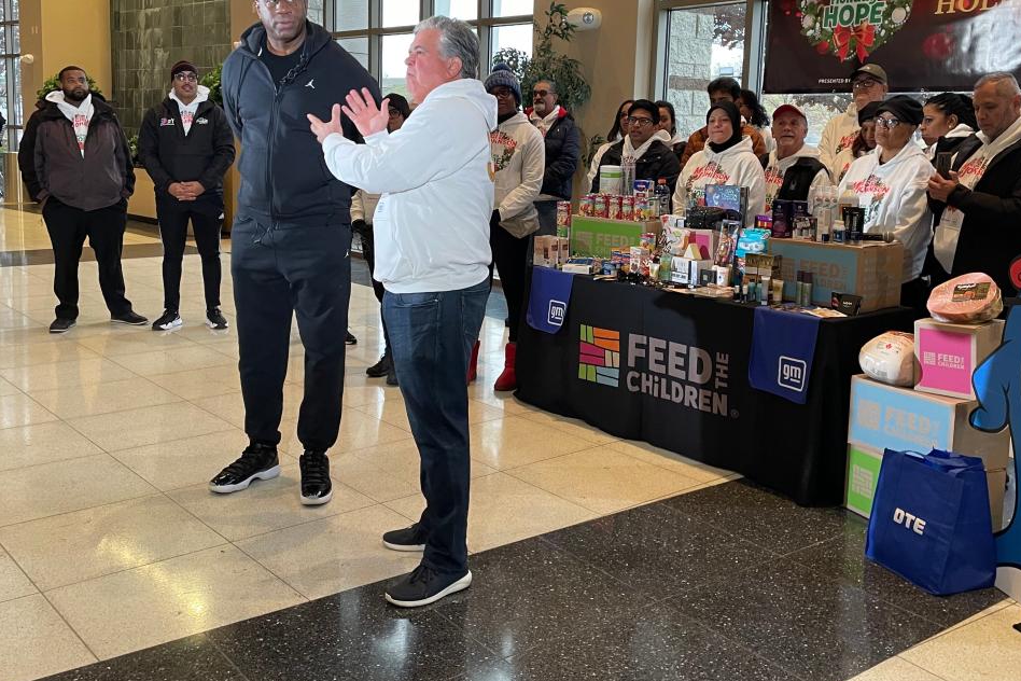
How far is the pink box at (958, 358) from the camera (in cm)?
315.4
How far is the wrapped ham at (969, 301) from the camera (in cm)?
318.8
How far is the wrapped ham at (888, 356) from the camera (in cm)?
330.5
